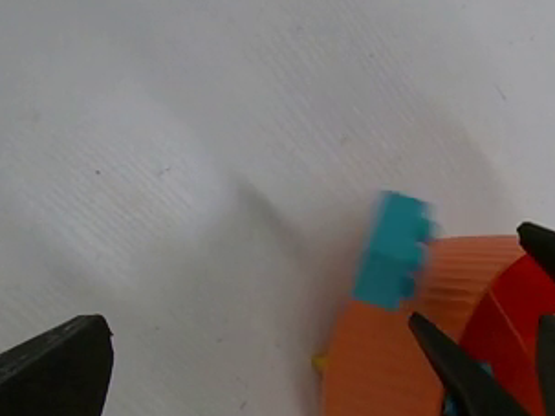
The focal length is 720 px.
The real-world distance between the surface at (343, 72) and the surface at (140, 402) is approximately 17 cm.
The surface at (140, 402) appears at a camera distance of 29 cm.
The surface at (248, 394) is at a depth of 31 cm.
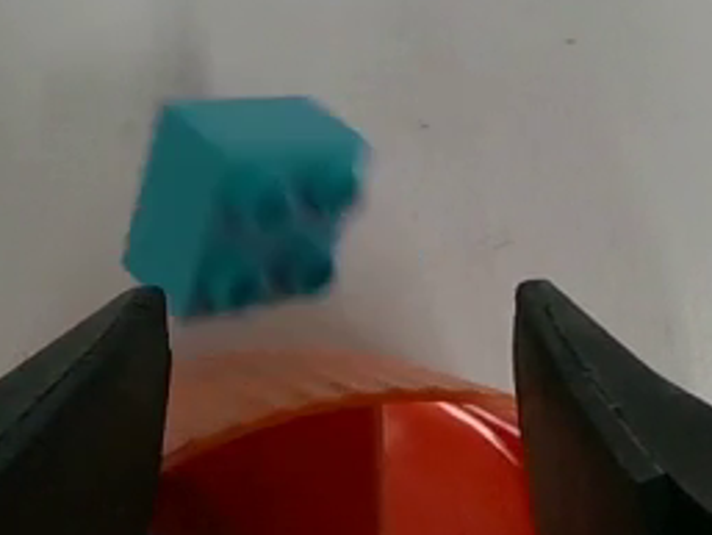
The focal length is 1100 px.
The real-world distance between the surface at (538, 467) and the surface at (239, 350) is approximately 12 cm.
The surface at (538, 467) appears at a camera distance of 13 cm.
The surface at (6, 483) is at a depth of 9 cm.
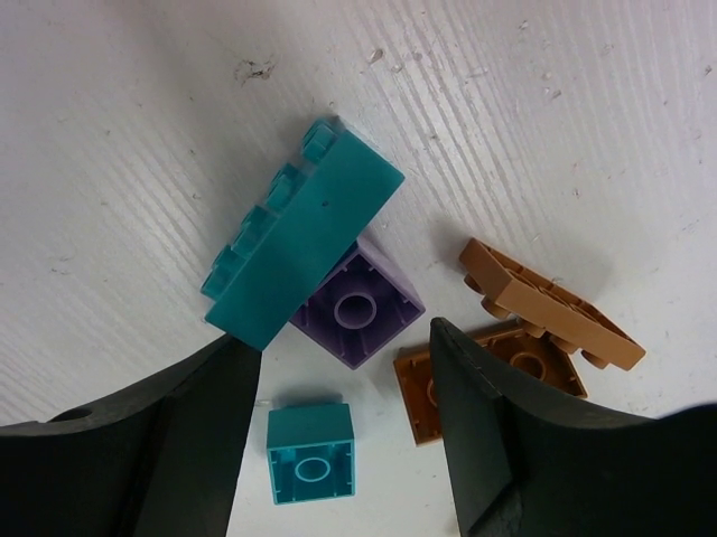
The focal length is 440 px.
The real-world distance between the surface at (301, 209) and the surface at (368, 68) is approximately 5 cm.
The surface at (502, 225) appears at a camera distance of 15 cm.
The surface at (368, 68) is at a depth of 13 cm.
